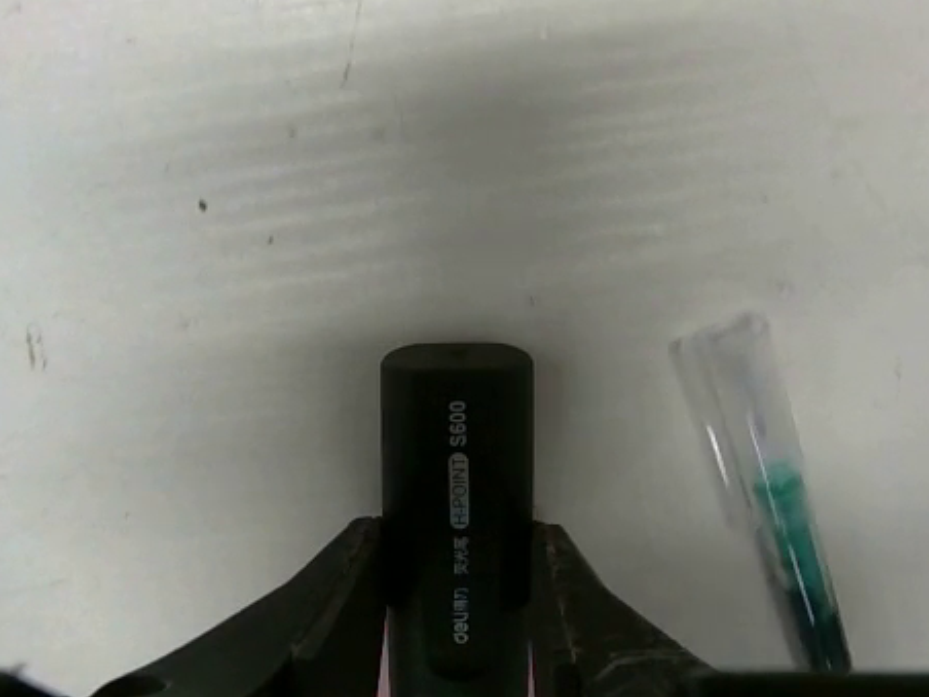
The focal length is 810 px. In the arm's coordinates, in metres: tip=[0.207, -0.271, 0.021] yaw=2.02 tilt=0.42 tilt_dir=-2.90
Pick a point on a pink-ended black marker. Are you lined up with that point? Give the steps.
Pink-ended black marker: pixel (455, 399)
Going straight down, the gripper lands at: (459, 540)
Error right in the image: about -0.001 m
Error up in the image: about 0.033 m
Image right, in the arm's axes = (cos(yaw), sin(yaw)) = (cos(2.02), sin(2.02)) = (-0.434, 0.901)
Image up, in the arm's axes = (-sin(yaw), cos(yaw)) = (-0.901, -0.434)
Move = error right * image right + error up * image up = -0.001 * (-0.434, 0.901) + 0.033 * (-0.901, -0.434) = (-0.029, -0.015) m
Target = tip + move = (0.207, -0.271) + (-0.029, -0.015) = (0.178, -0.286) m
Length of the move = sqrt((-0.029)^2 + (-0.015)^2) = 0.033 m
Lined up (within 0.02 m)? 0.033 >= 0.02, so no
